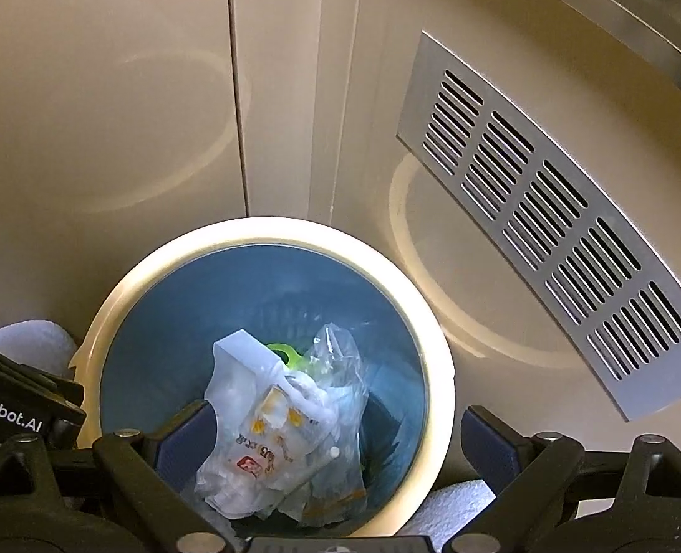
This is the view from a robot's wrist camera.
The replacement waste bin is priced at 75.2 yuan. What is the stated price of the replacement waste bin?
75.2 yuan
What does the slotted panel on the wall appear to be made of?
Grey metal
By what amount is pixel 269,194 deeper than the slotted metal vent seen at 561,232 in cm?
22.2
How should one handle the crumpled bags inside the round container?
Grasp them gently by a loose fold and lift slowly, so that they do not tear or spill anything inside them.
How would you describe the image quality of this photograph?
Fairly clear, with slight graininess
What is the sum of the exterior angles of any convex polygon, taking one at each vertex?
The exterior angles of any convex polygon add up to 360 degrees.
